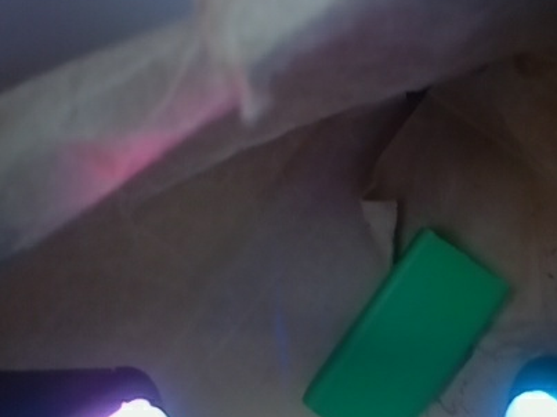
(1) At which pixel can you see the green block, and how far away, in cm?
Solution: [407, 340], 12.1 centimeters
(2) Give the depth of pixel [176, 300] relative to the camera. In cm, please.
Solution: Approximately 14.2 centimeters
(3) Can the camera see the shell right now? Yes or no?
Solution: No
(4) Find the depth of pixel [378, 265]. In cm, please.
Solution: Approximately 14.2 centimeters
